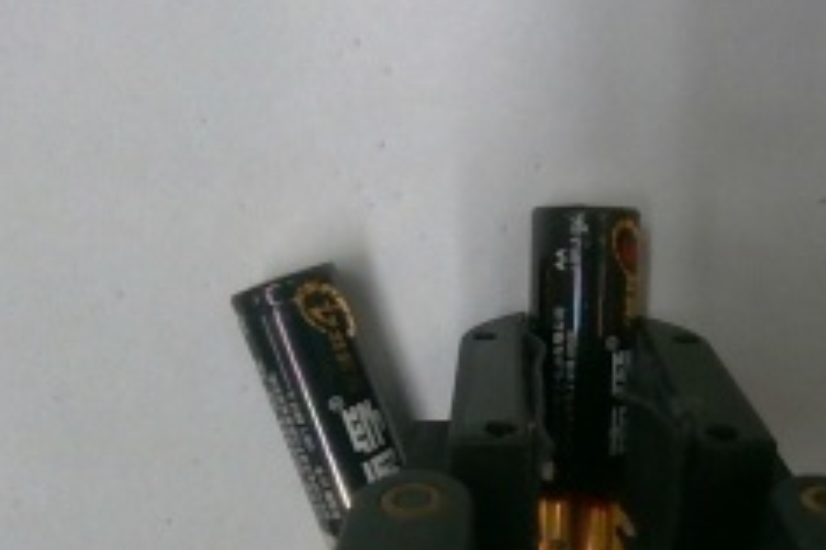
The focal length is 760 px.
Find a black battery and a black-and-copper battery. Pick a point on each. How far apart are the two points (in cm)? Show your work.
Black battery: at (582, 236), depth ~ 8.7 cm
Black-and-copper battery: at (295, 313), depth ~ 9.8 cm
Offset in the image plane ~ 3.7 cm
Depth offset = 9.8 - 8.7 = 1.1 cm
Distance = sqrt(offset in the image plane**2 + depth offset**2) = sqrt(3.7**2 + 1.1**2) = 3.9 cm
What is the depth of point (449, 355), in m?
0.110
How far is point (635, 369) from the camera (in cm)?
8.5
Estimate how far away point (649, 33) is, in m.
0.103
